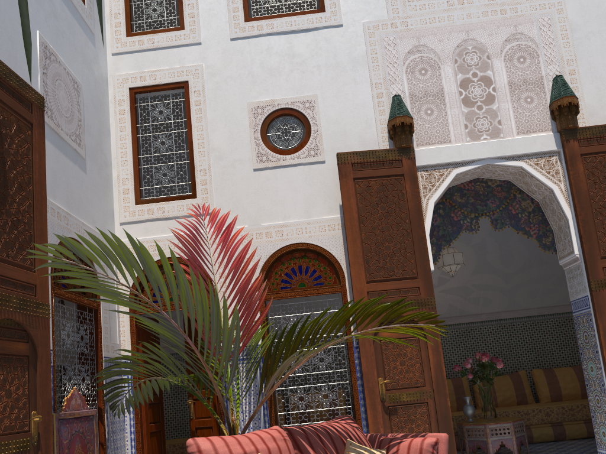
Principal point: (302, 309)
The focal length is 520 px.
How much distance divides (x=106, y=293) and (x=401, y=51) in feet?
9.82

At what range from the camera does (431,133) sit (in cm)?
390

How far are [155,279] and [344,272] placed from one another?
1.68 metres

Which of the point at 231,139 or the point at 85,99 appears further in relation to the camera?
the point at 231,139

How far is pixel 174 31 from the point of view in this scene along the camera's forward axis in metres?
4.14

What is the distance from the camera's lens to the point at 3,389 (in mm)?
2241

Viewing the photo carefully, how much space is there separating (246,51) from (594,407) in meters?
3.77

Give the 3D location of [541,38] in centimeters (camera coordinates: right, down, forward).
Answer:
(183, -207, 397)

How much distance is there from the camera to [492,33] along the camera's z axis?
157 inches

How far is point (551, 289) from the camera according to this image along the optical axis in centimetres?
598

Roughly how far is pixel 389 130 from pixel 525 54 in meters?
1.23

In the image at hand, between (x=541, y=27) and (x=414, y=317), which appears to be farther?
(x=541, y=27)

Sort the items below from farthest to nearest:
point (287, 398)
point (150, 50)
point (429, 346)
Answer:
1. point (287, 398)
2. point (150, 50)
3. point (429, 346)

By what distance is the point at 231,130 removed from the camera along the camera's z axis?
4.00m

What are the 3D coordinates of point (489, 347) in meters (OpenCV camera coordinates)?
(2.13, 0.44, 5.92)

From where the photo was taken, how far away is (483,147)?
385 centimetres

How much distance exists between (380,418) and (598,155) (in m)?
2.47

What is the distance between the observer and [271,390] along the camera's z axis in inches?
108

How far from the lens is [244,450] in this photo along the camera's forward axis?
2339 millimetres

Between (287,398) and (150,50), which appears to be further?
(287,398)

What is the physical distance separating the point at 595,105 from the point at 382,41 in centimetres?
168

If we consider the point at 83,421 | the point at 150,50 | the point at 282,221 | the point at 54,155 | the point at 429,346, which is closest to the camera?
the point at 83,421

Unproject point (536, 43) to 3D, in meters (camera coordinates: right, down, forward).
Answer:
(1.79, -2.03, 3.97)
